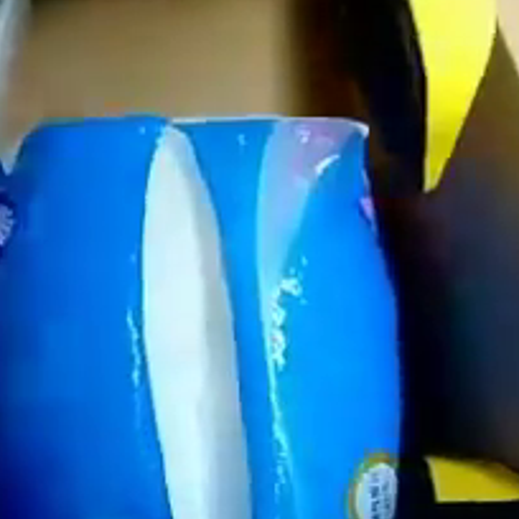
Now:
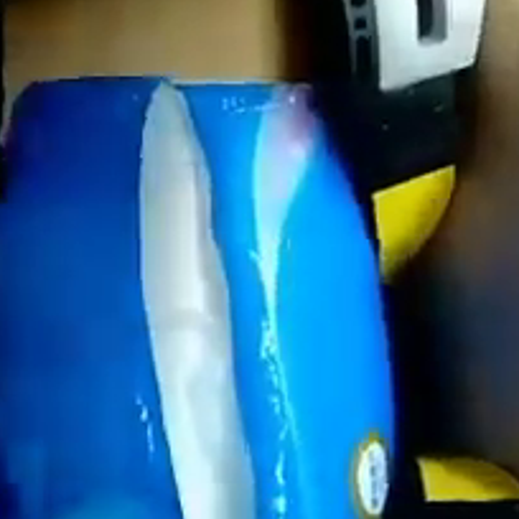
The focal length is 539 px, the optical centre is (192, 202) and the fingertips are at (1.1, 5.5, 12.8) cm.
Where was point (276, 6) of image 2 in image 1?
[289, 26]
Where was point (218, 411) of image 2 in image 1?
[217, 440]
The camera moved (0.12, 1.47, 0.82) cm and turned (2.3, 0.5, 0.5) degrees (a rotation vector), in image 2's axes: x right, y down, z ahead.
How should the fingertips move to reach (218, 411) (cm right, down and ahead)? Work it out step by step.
Match in image 1: (217, 440)
Lens distortion: too large to triangulate
Depth ≈ 7.2 cm
Right of the camera ≈ 0.4 cm
Down from the camera ≈ 3.0 cm
From the fingertips = (right, down, depth) - fingertips = (0.4, 3.0, 7.2) - (1.1, 5.5, 12.8) = (-0.7, -2.5, -5.6) cm
If I closed now, would that point be between the fingertips? no
